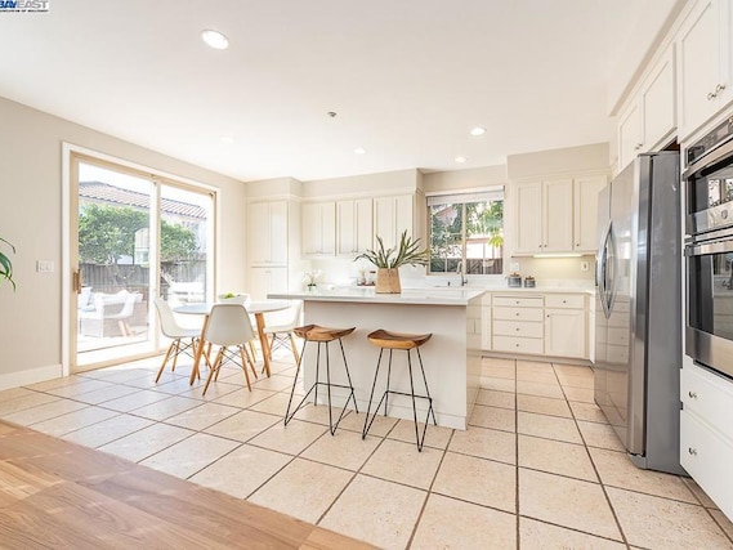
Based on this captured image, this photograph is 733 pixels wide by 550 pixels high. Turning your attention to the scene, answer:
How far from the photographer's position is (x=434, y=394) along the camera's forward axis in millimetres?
2374

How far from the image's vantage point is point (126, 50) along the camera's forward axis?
2439 millimetres

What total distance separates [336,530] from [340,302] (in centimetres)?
146

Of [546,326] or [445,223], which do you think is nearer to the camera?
[546,326]

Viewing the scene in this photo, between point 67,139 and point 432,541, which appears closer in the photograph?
point 432,541

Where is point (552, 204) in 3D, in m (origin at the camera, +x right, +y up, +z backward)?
(2.34, 0.89, -4.08)

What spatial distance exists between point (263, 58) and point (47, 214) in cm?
277

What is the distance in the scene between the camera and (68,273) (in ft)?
12.0

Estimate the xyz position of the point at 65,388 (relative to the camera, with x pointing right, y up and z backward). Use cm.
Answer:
(-278, -105, -326)

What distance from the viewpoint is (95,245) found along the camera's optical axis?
3.96 m

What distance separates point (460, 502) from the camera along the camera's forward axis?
1577 mm

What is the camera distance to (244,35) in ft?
7.36

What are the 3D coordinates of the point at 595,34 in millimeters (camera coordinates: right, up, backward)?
(1499, 1567, -2100)

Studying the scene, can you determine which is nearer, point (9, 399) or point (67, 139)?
point (9, 399)

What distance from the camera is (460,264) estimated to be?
5.00 meters

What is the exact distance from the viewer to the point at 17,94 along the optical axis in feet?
10.3

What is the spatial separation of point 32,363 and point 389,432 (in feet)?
11.6

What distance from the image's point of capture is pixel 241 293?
572cm

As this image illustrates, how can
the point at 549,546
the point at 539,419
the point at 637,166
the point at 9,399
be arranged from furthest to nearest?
1. the point at 9,399
2. the point at 539,419
3. the point at 637,166
4. the point at 549,546

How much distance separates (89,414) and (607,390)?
151 inches

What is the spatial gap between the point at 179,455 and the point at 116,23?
106 inches

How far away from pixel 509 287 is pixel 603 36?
2.86m

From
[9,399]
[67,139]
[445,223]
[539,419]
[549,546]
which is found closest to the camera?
[549,546]
